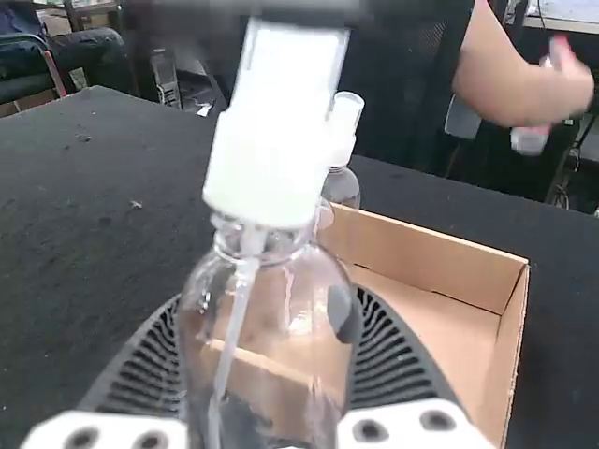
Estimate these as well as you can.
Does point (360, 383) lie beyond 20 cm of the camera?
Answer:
nope
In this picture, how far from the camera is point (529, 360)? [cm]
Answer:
About 28.8 cm.
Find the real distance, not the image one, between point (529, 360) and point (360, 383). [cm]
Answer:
I'd say 25.2 cm.
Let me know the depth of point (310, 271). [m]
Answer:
Looks like 0.104 m.
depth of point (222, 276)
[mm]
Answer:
The camera is 101 mm from point (222, 276).
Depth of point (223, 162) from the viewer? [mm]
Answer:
Somewhere near 88 mm.
